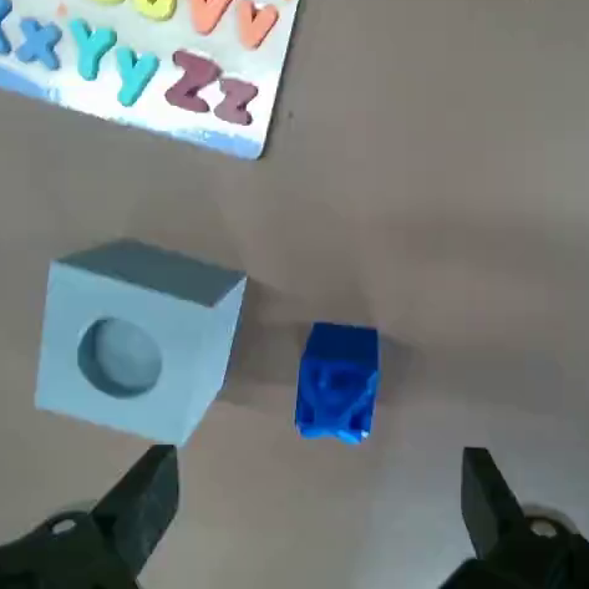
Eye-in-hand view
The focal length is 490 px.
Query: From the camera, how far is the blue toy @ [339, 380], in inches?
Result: 10.8 in.
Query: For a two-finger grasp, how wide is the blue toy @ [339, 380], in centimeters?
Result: 4.5 cm.
